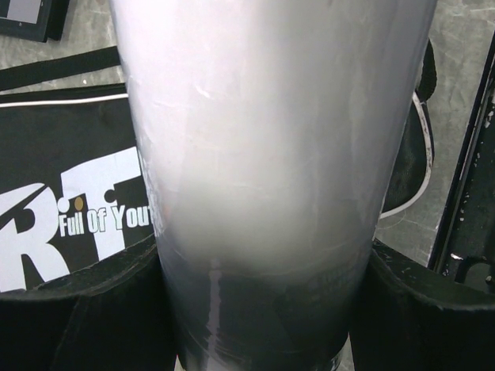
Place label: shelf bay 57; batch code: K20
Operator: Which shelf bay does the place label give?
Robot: Shelf bay 57
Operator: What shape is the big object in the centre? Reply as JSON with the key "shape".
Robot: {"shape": "tapered, narrower toward the bottom"}
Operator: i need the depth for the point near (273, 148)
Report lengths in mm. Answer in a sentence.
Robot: Measured from the camera, the point near (273, 148) is 59 millimetres away.
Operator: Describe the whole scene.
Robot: A large, glossy silver-grey object is very close to the camera, with dark gripper parts on either side at the bottom. Behind it, a black bag with white printing and pale piping lies on a grey, speckled surface. Other dark items show at the top left corner and along the right edge.
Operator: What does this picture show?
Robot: A shiny silver-grey object fills the middle of the view, held up close in front of a black bag with white lettering on a grey surface.
